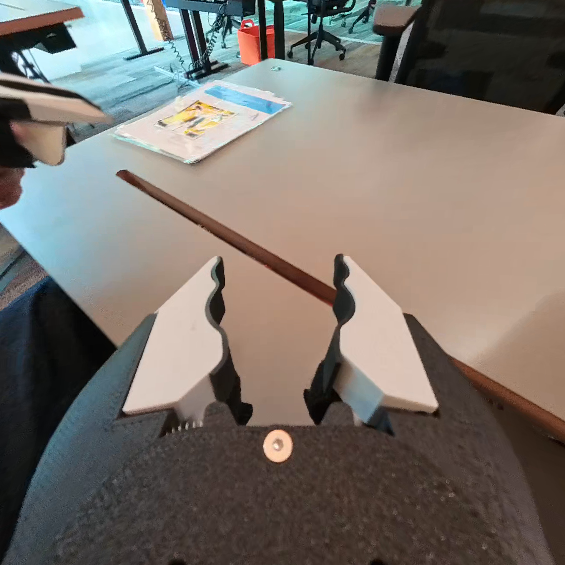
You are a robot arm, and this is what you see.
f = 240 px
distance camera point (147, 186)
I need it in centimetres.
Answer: Somewhere near 37cm.
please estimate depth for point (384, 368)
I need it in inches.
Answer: About 3in from the camera.
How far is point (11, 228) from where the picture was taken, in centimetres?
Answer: 33cm or so.
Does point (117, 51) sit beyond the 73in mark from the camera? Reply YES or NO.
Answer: YES
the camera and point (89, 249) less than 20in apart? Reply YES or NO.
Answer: YES
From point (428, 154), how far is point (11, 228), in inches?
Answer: Around 25in, point to point.
